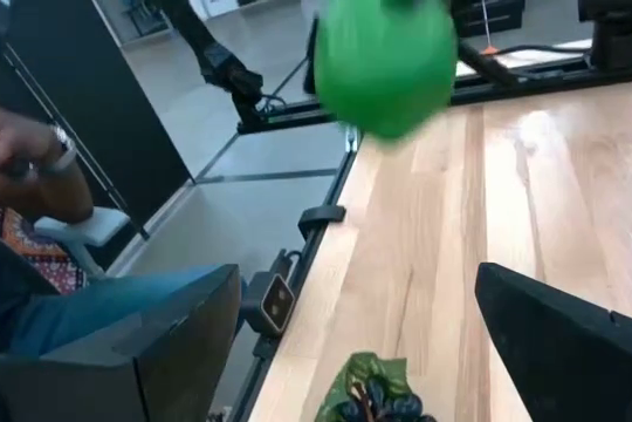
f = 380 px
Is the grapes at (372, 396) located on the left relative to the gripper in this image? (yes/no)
no
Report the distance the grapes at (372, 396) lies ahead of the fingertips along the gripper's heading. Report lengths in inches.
3.9
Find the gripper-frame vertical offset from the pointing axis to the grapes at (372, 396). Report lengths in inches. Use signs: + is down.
5.9
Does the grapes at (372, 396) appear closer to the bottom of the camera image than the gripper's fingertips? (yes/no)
yes
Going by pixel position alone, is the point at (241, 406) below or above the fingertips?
below
